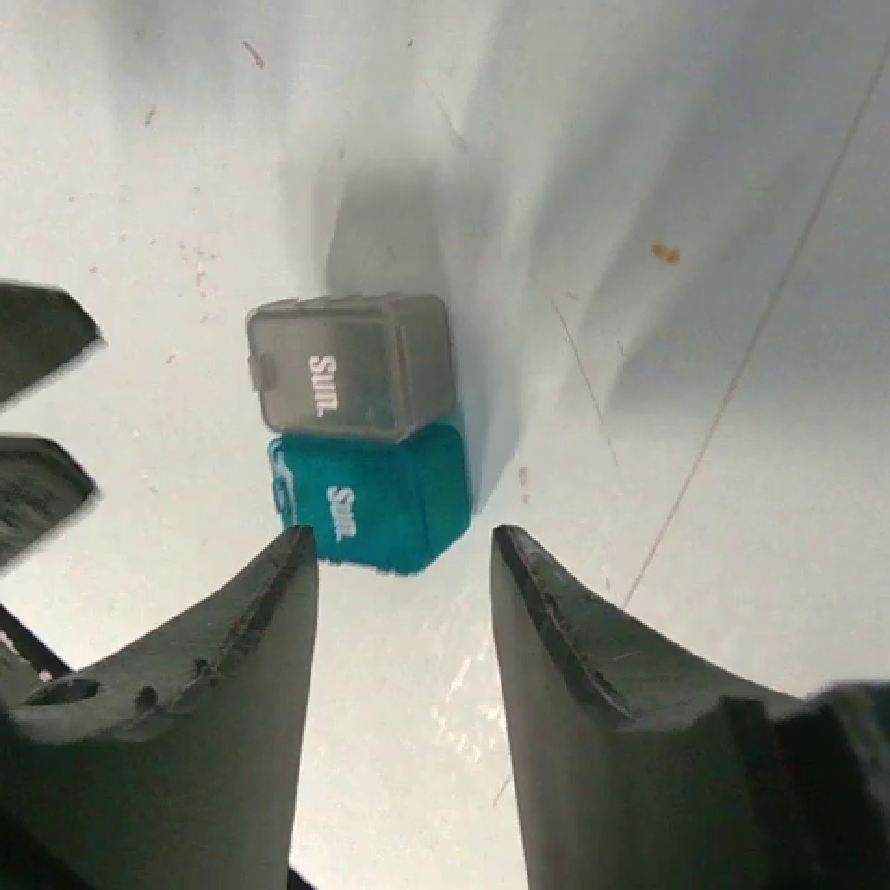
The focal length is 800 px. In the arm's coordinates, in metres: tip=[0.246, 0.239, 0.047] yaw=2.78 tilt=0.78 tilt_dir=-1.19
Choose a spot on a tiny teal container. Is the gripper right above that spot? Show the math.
Tiny teal container: at (381, 495)
Spot straight below the gripper: (485, 486)
Gap right in the picture ≈ -0.013 m
Gap up in the picture ≈ 0.001 m
Picture right, in the arm's axes = (cos(yaw), sin(yaw)) = (cos(2.78), sin(2.78)) = (-0.935, 0.354)
Picture up, in the arm's axes = (-sin(yaw), cos(yaw)) = (-0.354, -0.935)
Move = gap right * picture right + gap up * picture up = -0.013 * (-0.935, 0.354) + 0.001 * (-0.354, -0.935) = (0.012, -0.006) m
Goal = tip + move = (0.246, 0.239) + (0.012, -0.006) = (0.258, 0.233) m
Length of the move = sqrt(0.012^2 + (-0.006)^2) = 0.013 m
Lined up (within 0.02 m)? 0.013 < 0.02, so yes
